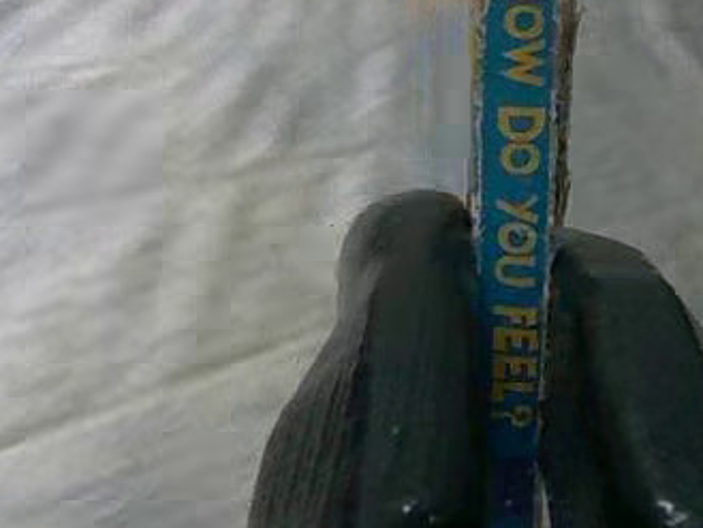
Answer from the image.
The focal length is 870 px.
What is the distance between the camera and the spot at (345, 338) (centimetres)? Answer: 7.3
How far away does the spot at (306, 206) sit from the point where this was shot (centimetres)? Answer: 42.2
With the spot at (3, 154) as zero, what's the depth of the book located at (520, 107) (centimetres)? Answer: -30.9
